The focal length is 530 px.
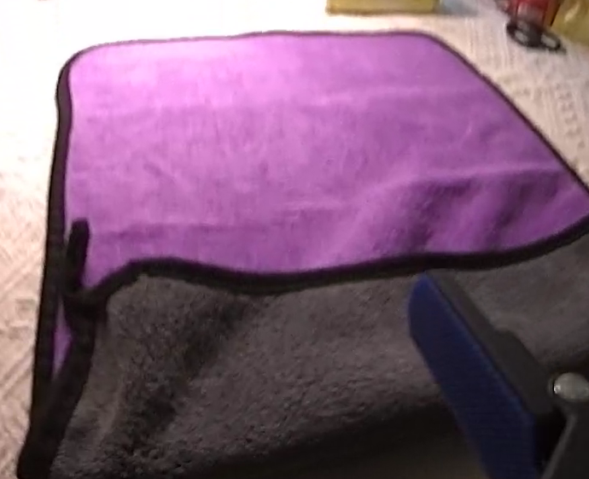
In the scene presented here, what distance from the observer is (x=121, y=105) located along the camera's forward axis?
28.5cm

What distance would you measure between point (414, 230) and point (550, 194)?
101mm

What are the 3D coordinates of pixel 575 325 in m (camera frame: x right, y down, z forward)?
(0.119, 0.041, 0.196)

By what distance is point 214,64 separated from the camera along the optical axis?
33.2 centimetres

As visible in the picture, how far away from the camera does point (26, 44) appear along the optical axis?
32.7cm

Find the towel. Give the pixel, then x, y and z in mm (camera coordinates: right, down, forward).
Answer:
(279,160), at (-8, -41, 270)

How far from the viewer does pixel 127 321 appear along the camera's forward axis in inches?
6.22

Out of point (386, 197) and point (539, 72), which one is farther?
point (539, 72)

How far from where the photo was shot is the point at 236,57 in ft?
1.123

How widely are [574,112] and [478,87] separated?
0.086 m

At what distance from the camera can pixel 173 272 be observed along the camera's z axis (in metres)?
0.172

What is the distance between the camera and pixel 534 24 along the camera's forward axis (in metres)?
0.469

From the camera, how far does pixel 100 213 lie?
8.84 inches

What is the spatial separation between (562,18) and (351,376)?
18.47 inches

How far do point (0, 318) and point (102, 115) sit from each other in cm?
14.1

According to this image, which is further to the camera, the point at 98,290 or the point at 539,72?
the point at 539,72

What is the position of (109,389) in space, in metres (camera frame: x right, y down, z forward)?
(-0.053, 0.048, 0.148)

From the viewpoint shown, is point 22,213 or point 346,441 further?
point 22,213
